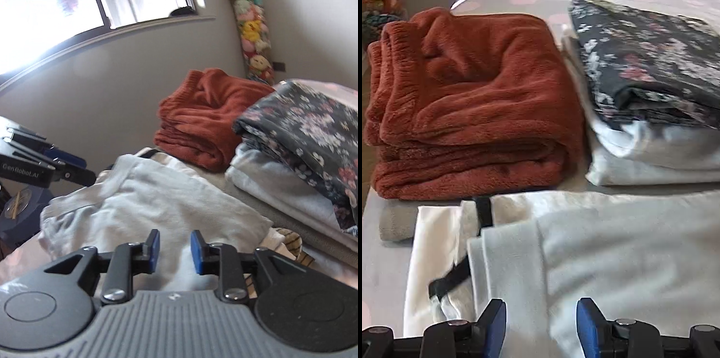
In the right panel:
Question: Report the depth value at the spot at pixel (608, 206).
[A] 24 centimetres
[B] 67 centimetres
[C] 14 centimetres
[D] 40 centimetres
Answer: A

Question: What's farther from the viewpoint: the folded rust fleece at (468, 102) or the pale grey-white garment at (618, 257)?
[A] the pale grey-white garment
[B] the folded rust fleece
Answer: B

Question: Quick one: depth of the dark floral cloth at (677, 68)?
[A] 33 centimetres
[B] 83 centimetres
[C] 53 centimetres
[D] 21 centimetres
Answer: A

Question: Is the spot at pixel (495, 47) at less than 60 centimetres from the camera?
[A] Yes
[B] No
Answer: A

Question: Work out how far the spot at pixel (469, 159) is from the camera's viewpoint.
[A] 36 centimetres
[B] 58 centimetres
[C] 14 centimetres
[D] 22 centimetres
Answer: A

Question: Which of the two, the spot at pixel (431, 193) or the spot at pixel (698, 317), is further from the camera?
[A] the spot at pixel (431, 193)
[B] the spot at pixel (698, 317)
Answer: A

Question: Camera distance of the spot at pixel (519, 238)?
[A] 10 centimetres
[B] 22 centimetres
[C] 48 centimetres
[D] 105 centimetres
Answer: B

